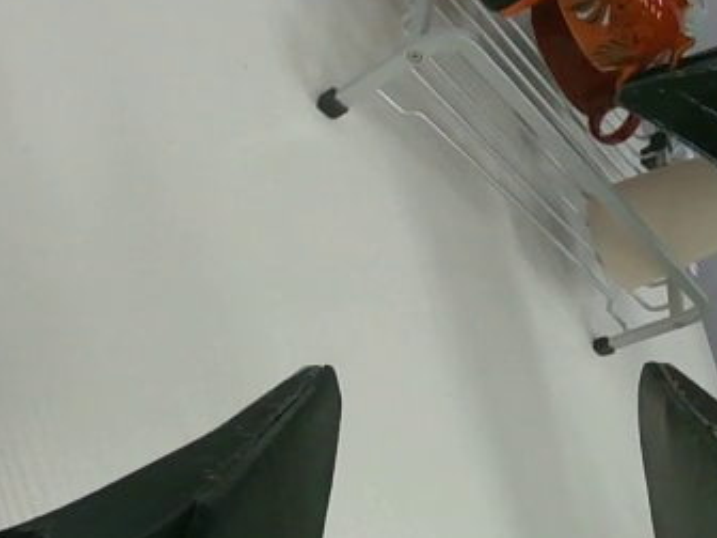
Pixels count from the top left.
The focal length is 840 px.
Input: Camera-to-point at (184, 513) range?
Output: ~0.086 m
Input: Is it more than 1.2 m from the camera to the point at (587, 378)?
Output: no
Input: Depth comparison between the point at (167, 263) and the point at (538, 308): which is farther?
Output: the point at (538, 308)
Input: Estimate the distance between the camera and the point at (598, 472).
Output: ~0.579 m
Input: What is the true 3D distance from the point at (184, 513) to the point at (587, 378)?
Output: ~0.553 m
